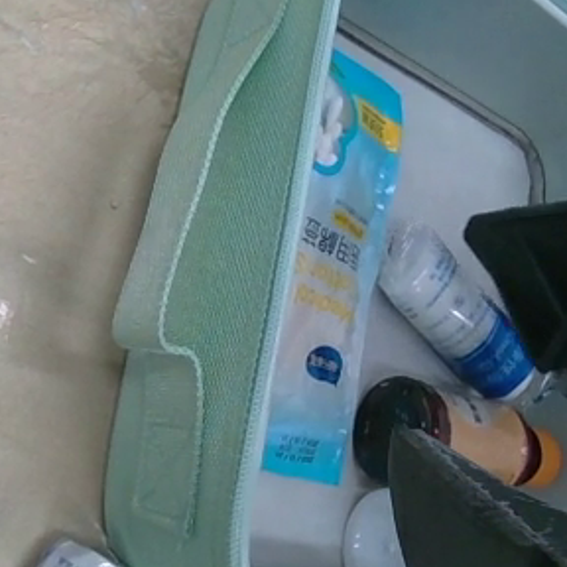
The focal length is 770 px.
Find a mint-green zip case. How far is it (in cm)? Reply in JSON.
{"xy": [205, 292], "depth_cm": 22.9}
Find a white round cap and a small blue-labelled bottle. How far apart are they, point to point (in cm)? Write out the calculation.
White round cap: at (378, 548), depth ≈ 30.5 cm
Small blue-labelled bottle: at (451, 302), depth ≈ 32.8 cm
Offset across the image ≈ 10.5 cm
Depth offset = 32.8 − 30.5 = 2.3 cm
Total distance = √(offset across the image² + depth offset²) = √(10.5² + 2.3²) = 10.7 cm
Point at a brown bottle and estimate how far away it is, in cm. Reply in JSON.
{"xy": [491, 430], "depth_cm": 31.1}
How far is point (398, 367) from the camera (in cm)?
34.4
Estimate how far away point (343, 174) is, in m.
0.31
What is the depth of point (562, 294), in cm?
27.7
